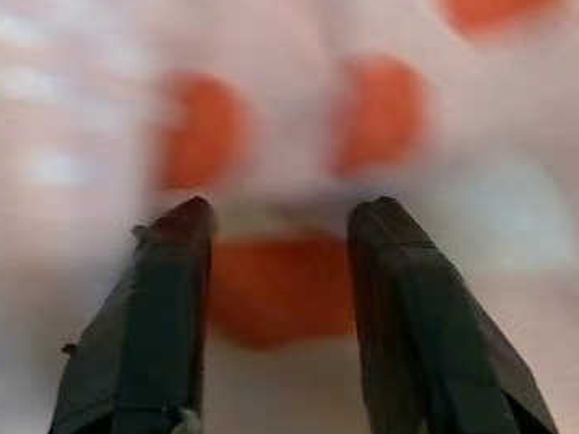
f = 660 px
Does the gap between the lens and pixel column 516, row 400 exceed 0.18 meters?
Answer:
no
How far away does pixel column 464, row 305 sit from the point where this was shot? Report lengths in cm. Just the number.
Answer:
7.9
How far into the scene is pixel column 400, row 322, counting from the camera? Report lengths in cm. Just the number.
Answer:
7.9
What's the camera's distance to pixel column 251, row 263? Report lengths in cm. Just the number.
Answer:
10.2
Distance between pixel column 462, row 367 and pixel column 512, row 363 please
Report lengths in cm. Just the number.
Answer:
0.8
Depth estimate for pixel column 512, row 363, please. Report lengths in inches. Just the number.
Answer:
3.0
